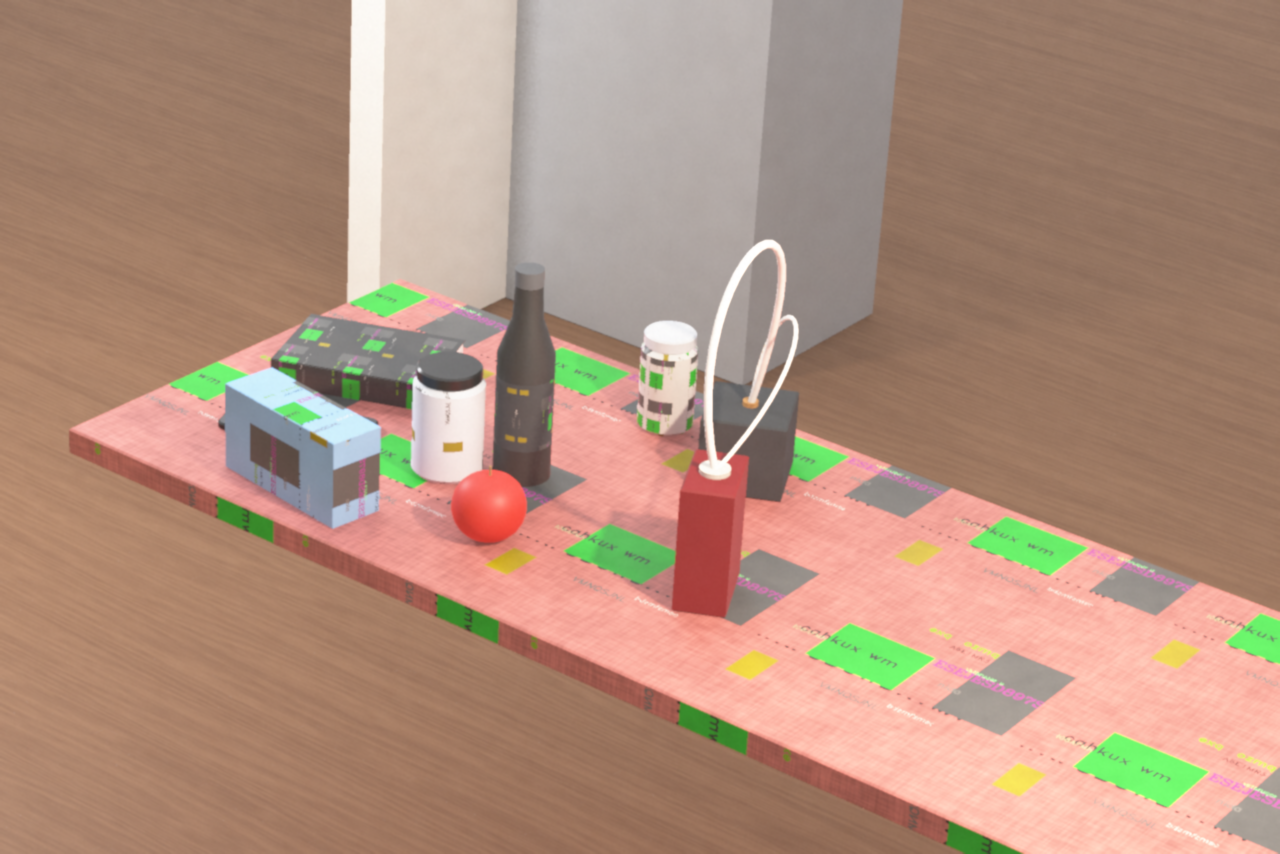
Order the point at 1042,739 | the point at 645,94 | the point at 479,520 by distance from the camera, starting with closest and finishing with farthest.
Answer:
the point at 1042,739 → the point at 479,520 → the point at 645,94

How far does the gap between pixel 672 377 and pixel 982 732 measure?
2.042 ft

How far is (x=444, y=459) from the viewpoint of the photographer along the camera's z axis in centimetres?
321.8

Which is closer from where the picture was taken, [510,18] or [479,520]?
[479,520]

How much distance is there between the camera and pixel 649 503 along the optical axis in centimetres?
322.5

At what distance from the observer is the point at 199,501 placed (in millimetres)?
3212

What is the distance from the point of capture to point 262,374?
3.224 meters

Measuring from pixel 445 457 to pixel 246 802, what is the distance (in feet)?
2.525

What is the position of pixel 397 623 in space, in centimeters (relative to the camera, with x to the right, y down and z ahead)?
(-32.0, 26.0, 419.5)

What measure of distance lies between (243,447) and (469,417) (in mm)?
231

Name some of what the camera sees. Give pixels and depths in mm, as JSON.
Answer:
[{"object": "book", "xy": [358, 359], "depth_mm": 3414}, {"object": "box", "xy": [302, 447], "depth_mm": 3136}]

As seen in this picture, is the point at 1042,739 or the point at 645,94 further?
the point at 645,94

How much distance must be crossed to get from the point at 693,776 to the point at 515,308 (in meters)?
0.935

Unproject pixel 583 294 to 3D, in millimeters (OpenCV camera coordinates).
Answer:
(-89, -209, 5019)

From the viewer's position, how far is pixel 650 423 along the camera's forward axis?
3.351 m

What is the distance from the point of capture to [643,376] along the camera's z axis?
3.338 m

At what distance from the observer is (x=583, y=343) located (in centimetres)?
499.4

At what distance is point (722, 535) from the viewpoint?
2986mm
